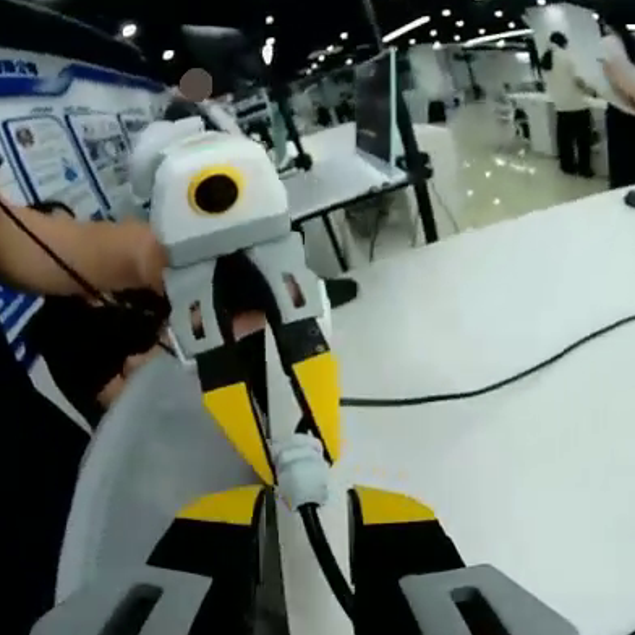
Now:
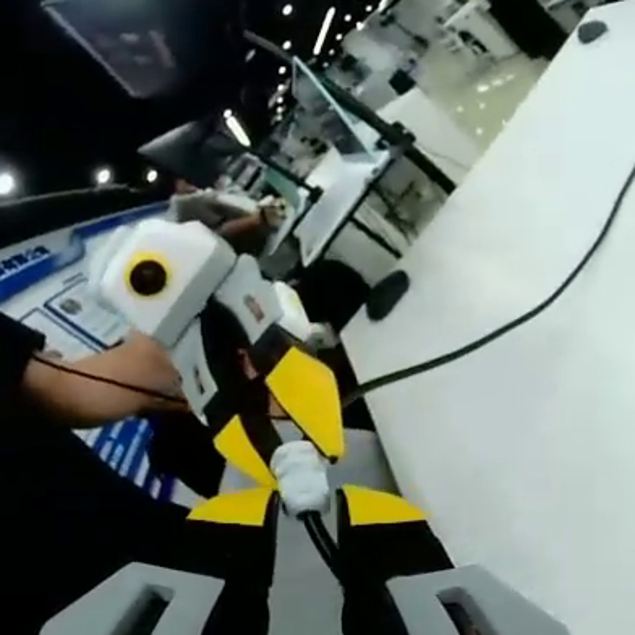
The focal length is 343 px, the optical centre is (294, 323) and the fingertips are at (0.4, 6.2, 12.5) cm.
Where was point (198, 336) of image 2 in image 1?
[209, 275]
